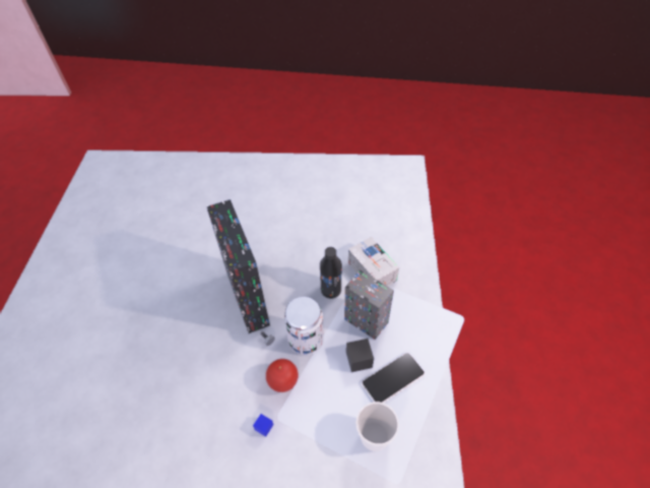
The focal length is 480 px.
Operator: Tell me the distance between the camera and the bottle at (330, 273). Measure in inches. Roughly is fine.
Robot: 46 inches
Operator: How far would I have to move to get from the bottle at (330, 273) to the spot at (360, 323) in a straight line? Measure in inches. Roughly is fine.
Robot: 6 inches
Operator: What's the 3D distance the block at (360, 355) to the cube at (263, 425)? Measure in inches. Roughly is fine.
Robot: 10 inches
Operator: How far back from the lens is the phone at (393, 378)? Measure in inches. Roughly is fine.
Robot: 44 inches
